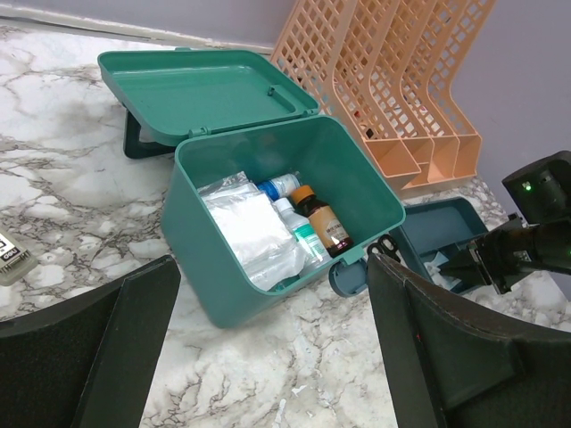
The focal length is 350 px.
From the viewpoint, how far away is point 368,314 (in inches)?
17.76

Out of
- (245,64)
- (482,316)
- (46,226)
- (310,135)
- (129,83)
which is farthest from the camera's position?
(245,64)

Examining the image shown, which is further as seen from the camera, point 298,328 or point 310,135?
point 310,135

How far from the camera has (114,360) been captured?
0.307ft

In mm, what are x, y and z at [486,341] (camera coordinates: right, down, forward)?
(36, 22, 62)

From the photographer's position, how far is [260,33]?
2.134 feet

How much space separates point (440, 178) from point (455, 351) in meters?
0.63

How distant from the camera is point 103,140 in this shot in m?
0.41

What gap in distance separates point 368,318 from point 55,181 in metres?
0.39

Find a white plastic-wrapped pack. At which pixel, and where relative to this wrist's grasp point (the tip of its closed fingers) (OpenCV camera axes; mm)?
(251, 232), offset (-28, -6, 181)

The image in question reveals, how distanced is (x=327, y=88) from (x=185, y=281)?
0.35 m

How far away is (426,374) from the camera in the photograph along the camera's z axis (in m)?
0.09

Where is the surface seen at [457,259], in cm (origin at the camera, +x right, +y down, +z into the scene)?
(24.2, 5.9, 50.0)

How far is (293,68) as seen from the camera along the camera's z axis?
58.7 cm

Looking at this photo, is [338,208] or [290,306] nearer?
[290,306]

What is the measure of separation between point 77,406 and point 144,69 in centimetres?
40.1

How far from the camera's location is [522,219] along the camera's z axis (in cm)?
48.5

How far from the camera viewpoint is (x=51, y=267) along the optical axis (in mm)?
320
